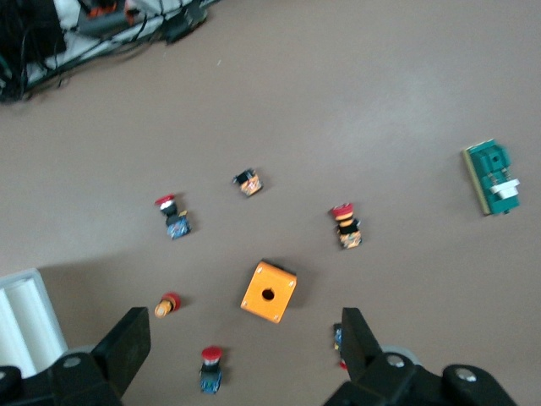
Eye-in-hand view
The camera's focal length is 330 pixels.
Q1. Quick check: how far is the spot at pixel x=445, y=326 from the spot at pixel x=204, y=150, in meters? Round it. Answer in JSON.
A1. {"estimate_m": 0.55}

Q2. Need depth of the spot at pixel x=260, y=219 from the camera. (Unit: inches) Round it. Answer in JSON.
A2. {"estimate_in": 24}

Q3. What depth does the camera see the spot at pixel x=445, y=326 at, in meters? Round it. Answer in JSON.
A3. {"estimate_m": 0.59}

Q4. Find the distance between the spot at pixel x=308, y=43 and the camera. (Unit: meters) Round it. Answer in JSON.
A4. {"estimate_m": 0.58}

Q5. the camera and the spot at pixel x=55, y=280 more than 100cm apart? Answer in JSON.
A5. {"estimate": false}

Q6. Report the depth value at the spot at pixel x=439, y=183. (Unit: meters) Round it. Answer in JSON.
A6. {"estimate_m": 0.57}

